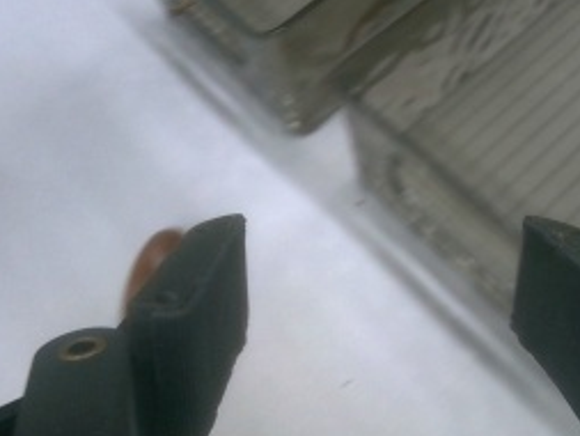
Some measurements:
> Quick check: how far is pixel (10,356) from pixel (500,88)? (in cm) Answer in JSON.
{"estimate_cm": 28.4}
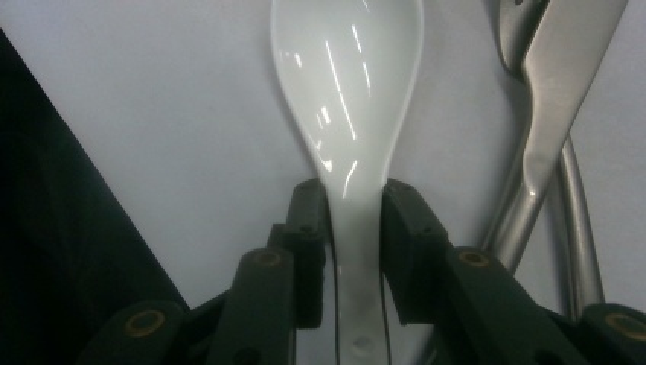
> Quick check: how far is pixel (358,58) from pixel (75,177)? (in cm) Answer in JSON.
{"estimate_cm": 10.4}
